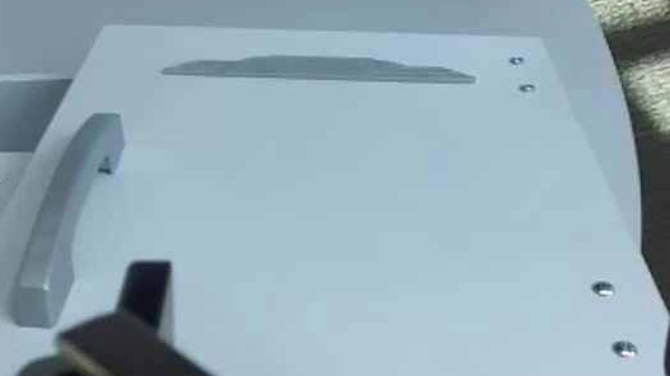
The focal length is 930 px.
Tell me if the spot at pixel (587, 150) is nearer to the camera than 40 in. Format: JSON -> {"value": true}
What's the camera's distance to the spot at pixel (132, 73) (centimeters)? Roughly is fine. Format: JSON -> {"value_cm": 49}
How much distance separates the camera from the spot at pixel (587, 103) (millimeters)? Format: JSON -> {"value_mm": 625}
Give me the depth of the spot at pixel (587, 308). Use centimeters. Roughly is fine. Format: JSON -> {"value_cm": 34}
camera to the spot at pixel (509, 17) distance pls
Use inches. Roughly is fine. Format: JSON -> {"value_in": 23}
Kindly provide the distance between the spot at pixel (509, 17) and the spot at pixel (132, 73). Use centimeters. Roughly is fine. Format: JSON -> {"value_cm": 24}
